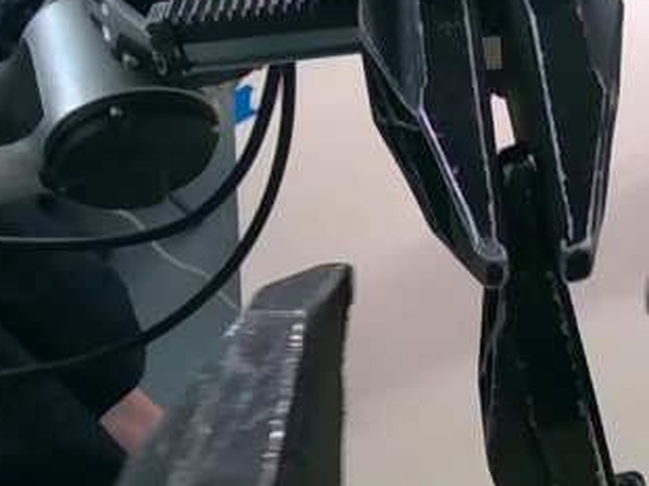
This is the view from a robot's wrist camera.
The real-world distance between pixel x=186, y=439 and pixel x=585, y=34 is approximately 7.2 cm.
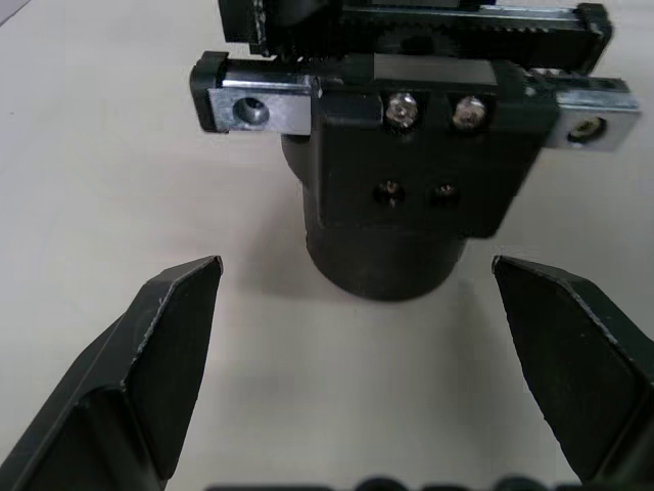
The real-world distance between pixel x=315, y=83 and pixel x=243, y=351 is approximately 6.7 cm.
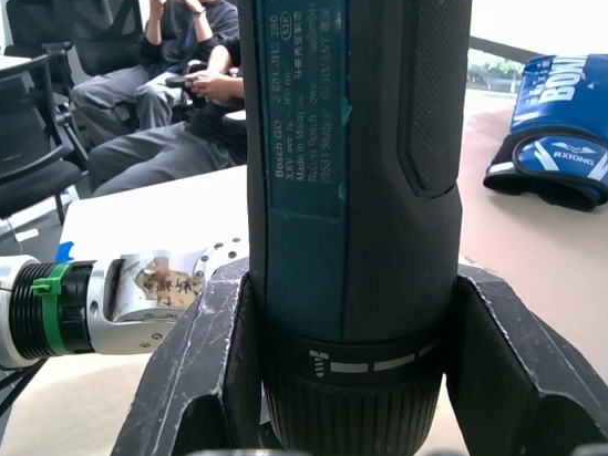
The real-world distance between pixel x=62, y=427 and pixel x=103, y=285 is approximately 12.0 cm.
